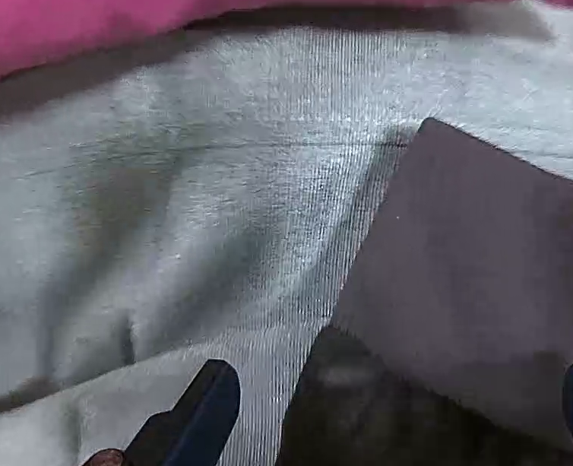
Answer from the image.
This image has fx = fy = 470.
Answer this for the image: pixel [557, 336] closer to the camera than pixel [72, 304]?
Yes.
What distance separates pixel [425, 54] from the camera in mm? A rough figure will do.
Around 163 millimeters.
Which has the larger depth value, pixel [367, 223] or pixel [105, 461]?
Pixel [367, 223].
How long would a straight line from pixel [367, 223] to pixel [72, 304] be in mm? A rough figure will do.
Around 124 millimeters.
